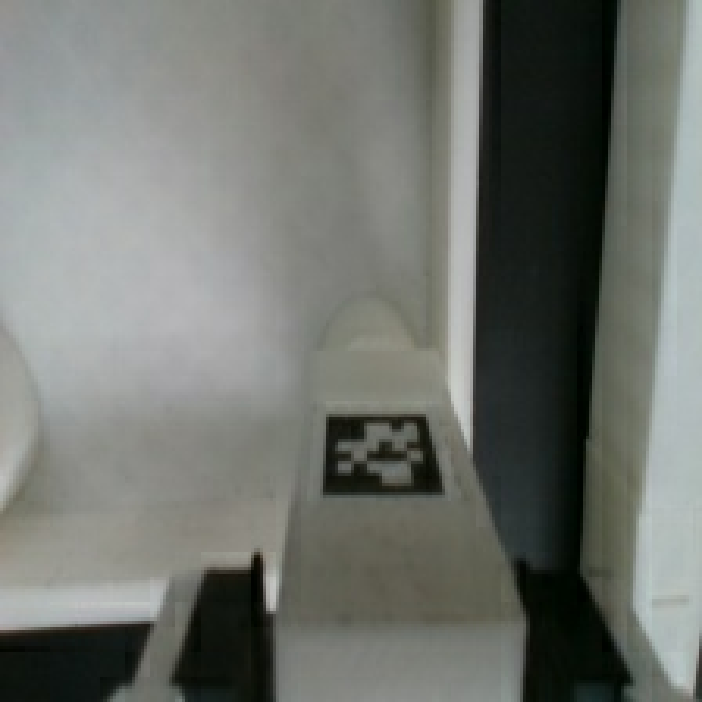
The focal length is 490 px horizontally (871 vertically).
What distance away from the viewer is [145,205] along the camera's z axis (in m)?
0.142

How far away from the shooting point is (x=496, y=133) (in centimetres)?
14.5

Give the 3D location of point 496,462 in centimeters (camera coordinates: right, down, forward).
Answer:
(4.6, 2.1, 16.1)

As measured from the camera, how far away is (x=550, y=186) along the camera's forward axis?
0.148 meters

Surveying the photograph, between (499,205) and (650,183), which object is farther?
(499,205)

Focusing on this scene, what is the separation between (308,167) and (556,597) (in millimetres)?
94

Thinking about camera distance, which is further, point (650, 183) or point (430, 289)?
point (430, 289)

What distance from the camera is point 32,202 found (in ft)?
0.462

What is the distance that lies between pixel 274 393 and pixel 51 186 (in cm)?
7.0

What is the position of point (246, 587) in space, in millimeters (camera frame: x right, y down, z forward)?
(-17, 21, 77)

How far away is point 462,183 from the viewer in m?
0.119

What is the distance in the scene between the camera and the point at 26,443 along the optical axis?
0.148m

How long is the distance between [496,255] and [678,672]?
83 mm

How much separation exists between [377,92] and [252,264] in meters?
0.046

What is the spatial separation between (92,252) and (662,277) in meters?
0.154

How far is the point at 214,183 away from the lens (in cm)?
14.2

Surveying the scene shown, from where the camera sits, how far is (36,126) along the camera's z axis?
0.452 feet

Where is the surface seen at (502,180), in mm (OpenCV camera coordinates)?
(44, -28, 147)

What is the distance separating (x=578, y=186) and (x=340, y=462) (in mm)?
100

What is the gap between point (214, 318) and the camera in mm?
148
